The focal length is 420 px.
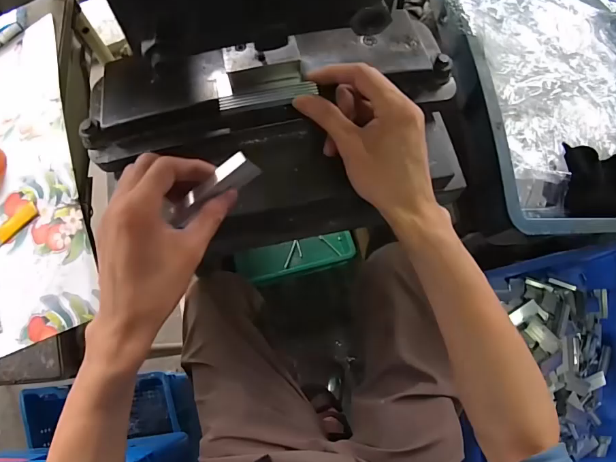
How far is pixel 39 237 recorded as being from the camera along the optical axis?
1.331 feet

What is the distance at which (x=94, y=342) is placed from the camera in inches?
10.05

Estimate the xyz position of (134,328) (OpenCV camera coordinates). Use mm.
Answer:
(-112, 63, 250)

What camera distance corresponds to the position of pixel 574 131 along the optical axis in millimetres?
471

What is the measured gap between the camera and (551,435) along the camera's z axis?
0.272m

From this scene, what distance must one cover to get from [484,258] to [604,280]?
0.330 m

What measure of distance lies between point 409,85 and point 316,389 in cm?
78.1

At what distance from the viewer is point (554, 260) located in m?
0.843

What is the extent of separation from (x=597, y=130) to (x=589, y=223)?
0.143 metres

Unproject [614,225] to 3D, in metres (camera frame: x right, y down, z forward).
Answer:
(0.390, -0.012, 0.426)

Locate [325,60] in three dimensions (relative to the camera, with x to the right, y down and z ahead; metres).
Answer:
(0.016, -0.145, 0.337)

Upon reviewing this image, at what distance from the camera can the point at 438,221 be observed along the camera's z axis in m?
0.307

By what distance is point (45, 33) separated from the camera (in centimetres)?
47.3

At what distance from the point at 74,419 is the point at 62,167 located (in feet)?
0.984

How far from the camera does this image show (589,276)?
2.831 ft

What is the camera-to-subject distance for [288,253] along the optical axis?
42.32 inches
